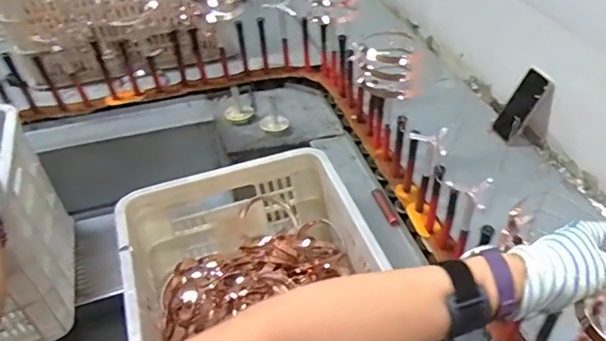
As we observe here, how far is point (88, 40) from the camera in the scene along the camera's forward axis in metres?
1.308

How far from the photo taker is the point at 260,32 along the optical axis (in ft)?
4.277

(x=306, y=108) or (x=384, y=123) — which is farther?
(x=306, y=108)

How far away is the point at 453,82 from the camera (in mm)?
1351

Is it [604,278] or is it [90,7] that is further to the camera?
[90,7]

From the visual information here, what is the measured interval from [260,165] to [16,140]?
0.447 metres

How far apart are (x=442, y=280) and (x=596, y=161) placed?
2.570ft

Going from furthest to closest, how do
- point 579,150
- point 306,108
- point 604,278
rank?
point 306,108, point 579,150, point 604,278

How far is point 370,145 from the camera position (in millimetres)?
1109

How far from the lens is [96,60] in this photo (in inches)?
53.23

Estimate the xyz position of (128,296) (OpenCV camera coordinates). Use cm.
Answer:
(-23.5, 17.6, 74.7)

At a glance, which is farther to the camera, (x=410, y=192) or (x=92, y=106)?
(x=92, y=106)

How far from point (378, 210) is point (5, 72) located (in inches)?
37.12

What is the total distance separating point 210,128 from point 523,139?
2.354 feet

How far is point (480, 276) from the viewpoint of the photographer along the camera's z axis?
1.280 ft

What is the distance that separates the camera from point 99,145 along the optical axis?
3.901 ft

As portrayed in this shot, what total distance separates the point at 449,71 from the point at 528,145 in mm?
354

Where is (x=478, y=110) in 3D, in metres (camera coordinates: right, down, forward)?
(0.441, -0.148, 1.229)

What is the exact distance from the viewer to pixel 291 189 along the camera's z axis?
0.973 m

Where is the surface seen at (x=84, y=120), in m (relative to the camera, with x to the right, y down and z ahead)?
(-0.461, -0.104, 1.218)

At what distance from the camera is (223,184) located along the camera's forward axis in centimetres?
92.8

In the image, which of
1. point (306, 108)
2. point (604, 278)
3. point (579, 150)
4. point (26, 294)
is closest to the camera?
point (604, 278)

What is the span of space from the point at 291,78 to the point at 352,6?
0.866ft
